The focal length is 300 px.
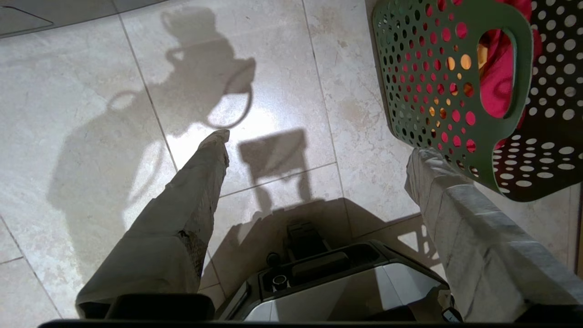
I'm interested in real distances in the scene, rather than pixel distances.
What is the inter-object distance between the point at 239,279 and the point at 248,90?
18.30 inches

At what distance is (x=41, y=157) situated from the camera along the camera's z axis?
1.983 feet

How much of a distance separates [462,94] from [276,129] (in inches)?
15.36

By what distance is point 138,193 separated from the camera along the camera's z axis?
658mm

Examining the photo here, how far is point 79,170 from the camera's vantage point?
0.624 metres

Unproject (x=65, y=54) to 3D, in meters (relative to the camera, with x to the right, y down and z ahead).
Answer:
(-0.440, -0.216, 0.579)

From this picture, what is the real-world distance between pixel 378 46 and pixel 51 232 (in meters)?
0.821

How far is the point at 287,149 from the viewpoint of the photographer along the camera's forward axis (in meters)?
0.709

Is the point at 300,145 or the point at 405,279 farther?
the point at 300,145

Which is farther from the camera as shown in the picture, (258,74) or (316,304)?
(258,74)

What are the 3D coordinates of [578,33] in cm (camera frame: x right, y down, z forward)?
(48.5, -21.8, 49.0)

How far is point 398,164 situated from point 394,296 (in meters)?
0.377

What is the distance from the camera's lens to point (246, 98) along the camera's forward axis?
66.7 cm

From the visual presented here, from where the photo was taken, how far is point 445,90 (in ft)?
1.519

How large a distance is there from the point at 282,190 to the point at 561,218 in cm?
85.0

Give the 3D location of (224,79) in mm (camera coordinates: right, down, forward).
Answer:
(-142, -187, 650)

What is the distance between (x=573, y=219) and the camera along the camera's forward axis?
87.4cm

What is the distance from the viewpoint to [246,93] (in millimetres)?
666

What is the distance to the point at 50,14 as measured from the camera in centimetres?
48.5

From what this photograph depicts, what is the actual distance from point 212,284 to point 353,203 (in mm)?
412

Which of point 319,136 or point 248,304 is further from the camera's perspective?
point 319,136
